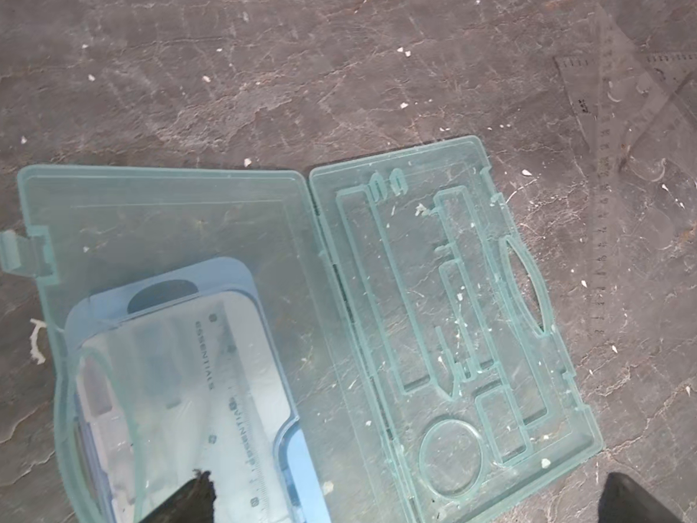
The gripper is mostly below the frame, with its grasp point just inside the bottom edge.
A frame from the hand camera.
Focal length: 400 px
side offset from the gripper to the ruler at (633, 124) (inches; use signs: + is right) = 9.3
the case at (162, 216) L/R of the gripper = left
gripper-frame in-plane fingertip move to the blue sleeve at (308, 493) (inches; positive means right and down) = -2.3, 4.8
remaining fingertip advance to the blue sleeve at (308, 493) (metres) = 0.092
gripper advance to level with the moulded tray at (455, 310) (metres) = 0.201
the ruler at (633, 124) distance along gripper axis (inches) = 14.7
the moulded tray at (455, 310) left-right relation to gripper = right
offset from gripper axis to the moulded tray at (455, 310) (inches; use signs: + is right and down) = 1.5, 2.7
